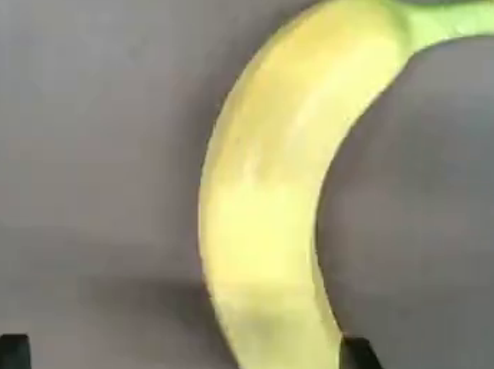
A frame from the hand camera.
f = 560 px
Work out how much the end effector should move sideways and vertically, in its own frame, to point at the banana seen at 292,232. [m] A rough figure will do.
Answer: right 0.03 metres / up 0.03 metres
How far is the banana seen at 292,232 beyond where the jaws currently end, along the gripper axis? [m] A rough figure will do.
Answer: 0.03 metres
